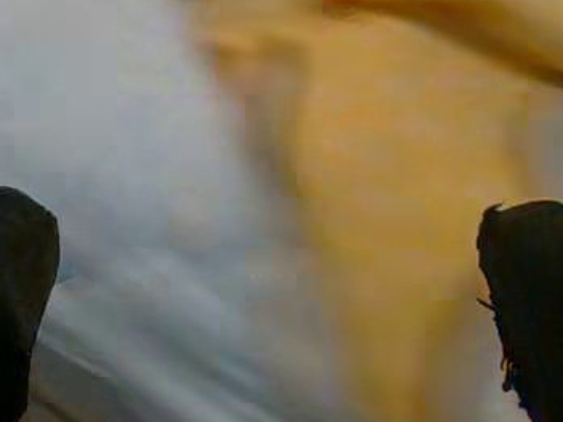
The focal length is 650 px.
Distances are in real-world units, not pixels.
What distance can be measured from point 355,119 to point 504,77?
59 mm

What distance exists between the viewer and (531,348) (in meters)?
0.091

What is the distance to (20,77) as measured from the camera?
0.369 meters

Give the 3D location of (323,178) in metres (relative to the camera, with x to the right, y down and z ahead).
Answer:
(0.015, -0.012, 0.246)

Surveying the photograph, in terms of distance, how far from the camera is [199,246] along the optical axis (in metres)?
0.287

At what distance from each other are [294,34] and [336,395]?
0.521ft

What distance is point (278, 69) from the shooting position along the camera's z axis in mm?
292

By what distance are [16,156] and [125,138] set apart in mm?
74

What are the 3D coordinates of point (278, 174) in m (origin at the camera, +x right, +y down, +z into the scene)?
(-0.002, -0.015, 0.271)

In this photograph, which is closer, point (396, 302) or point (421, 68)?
point (396, 302)

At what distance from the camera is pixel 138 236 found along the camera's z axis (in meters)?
0.303

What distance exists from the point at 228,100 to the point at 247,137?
0.030 metres

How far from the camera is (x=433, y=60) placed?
10.40 inches

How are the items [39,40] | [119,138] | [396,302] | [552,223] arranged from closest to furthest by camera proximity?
1. [552,223]
2. [396,302]
3. [119,138]
4. [39,40]

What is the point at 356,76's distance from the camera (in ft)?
0.882

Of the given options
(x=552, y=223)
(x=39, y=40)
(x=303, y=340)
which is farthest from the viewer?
(x=39, y=40)

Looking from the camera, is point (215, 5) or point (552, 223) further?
point (215, 5)

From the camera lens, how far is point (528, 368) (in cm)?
9.2

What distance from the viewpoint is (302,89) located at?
27.6 cm

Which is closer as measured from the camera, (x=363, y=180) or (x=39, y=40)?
(x=363, y=180)

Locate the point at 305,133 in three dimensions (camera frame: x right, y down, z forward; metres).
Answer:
(0.009, -0.031, 0.259)

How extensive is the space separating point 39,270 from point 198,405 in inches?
8.95

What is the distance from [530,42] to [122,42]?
217 mm
